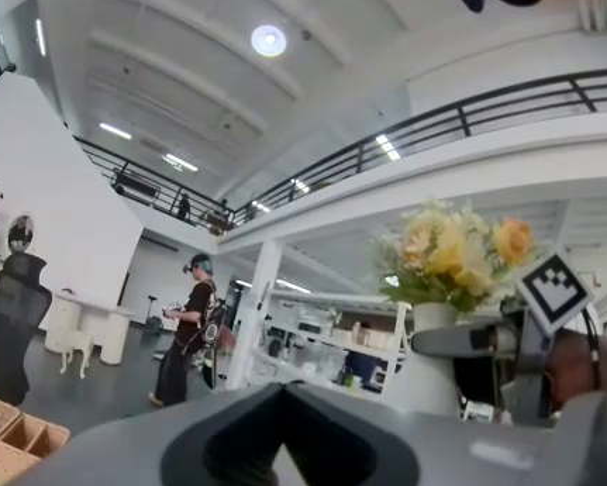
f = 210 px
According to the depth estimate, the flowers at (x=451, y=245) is 0.2 meters from the camera.
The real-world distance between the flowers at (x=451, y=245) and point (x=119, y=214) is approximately 3.7 meters.
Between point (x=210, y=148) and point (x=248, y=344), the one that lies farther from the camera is point (x=210, y=148).
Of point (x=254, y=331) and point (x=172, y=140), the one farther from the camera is point (x=172, y=140).
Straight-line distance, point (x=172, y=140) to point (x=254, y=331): 7.2 meters.
